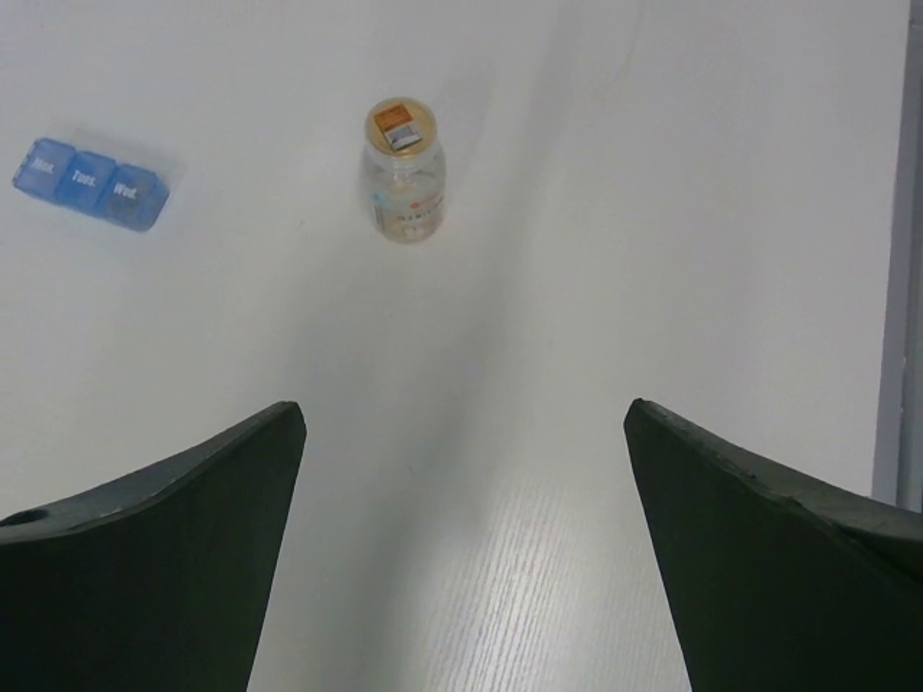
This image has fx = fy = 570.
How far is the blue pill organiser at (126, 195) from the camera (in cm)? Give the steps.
Physical span ≈ 4.0 cm
Edge pixels: (82, 213), (100, 156)
Span in pixels = √((100 − 82)² + (213 − 156)²) = 60 px
Depth = focal length × physical span ÷ span in pixels = 570 × 4.0 ÷ 60 = 38.0 cm
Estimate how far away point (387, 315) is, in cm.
37.2
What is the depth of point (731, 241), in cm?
40.0
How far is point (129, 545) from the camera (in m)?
0.074
